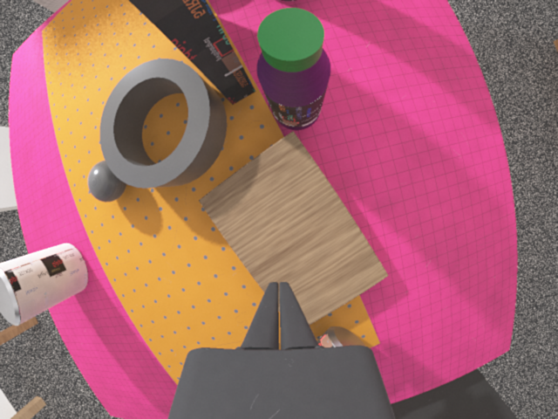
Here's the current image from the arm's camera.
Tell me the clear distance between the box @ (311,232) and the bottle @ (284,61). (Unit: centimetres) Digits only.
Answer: 0.5
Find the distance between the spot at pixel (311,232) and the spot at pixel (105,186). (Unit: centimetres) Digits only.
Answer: 19.4
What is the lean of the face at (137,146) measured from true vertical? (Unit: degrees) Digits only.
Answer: 0
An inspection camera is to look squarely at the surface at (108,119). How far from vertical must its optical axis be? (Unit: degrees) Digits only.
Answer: 0
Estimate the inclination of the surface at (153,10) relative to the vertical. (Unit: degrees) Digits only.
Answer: 0
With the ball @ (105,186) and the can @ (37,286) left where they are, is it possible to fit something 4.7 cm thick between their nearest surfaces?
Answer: yes
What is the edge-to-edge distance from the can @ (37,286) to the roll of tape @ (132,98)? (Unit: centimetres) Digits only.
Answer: 14.1
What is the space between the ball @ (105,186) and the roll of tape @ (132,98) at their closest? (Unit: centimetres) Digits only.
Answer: 0.6
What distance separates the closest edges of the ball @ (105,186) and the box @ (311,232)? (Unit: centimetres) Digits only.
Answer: 8.5
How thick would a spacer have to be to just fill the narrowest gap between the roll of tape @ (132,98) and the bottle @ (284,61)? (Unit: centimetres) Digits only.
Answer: 4.3
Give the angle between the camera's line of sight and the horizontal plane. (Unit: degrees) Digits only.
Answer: 82
